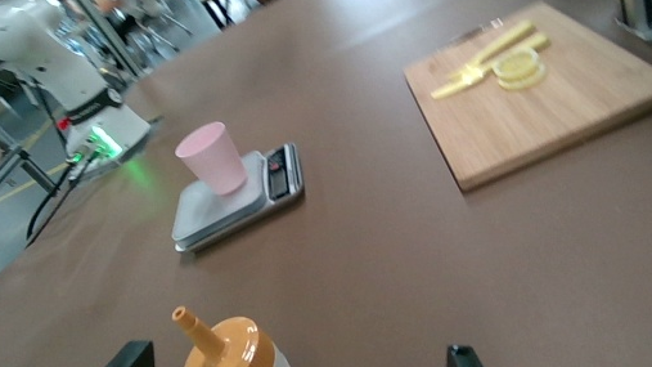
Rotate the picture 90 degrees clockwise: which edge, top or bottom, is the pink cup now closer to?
top

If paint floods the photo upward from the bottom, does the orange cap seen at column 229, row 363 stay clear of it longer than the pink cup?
no

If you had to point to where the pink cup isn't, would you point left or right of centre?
right

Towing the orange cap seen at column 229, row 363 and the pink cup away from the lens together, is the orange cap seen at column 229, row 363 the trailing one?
yes

